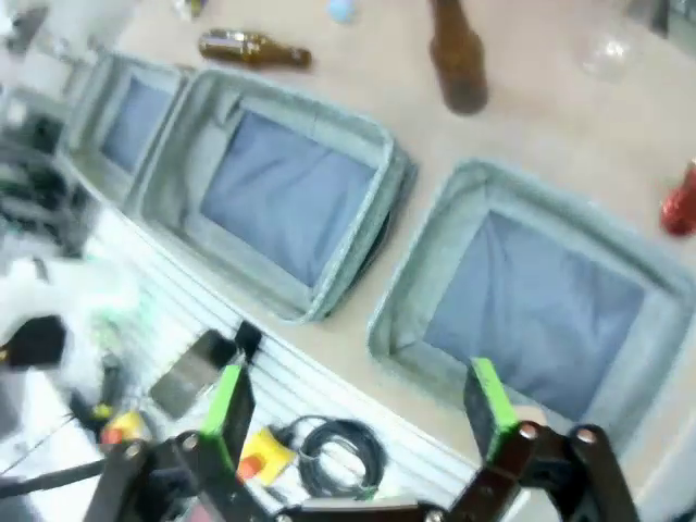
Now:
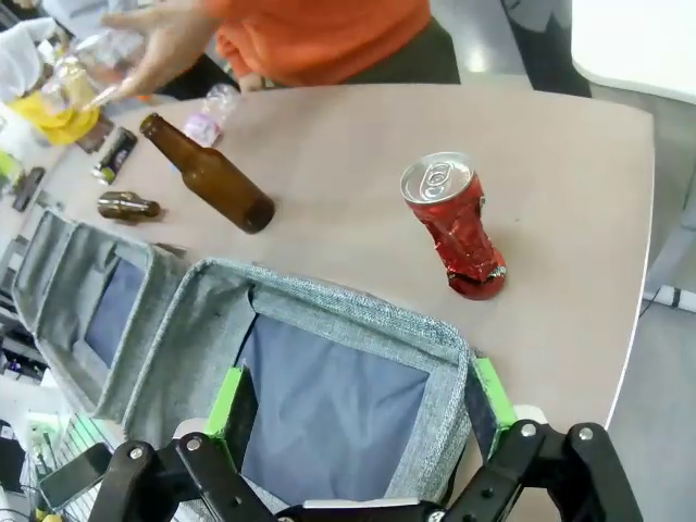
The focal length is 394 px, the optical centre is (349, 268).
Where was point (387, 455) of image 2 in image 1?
[608, 355]
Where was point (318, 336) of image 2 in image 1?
[559, 245]
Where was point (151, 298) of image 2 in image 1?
[381, 185]
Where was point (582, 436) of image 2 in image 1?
on the gripper
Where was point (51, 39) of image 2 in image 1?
out of view
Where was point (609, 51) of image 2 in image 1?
out of view
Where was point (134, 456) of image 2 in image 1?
on the gripper
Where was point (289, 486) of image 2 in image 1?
[520, 380]
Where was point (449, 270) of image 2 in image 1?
[678, 218]
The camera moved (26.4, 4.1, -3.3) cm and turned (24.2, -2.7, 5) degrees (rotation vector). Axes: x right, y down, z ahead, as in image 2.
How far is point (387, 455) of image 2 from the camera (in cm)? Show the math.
Match in image 1: (608, 355)
Lens distortion: too large to triangulate
Depth ~ 29.7 cm
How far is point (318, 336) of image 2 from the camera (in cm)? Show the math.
Match in image 1: (559, 245)
Lens distortion: too large to triangulate
Depth ~ 36.9 cm
